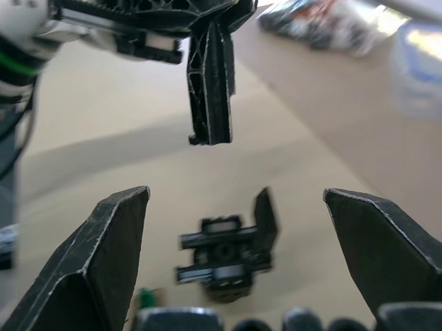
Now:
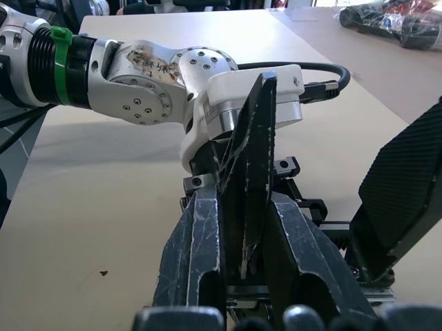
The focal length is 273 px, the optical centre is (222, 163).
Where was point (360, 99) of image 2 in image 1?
[274, 106]
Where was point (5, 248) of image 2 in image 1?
[29, 273]
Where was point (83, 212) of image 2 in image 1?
hidden
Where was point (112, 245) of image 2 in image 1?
hidden
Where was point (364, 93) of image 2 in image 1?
[278, 100]
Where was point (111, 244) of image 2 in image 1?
hidden
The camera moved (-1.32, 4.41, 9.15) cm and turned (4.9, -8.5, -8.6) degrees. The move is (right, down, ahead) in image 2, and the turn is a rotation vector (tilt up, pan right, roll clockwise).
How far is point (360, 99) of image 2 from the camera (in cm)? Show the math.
Same point in image 1: (274, 106)
Lens distortion: small
With the camera's turn undone = (274, 106) rotated by (-4.9, 8.5, 8.6) degrees = (323, 140)
Parallax in y = 140 − 99 = 41 px
Pixels from centre = 140 − 163 = -23 px
Depth = (focal length × move down − pixels from centre × move ahead) / parallax = (273 × 4.41 − (-23) × 9.15) / 41 = (1203.93 − (-210.45)) / 41 = 1414.38 / 41 = 34.5 cm
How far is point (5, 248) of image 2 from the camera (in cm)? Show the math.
Same point in image 1: (29, 273)
Lens distortion: too large to triangulate
Depth ≈ 18.4 cm
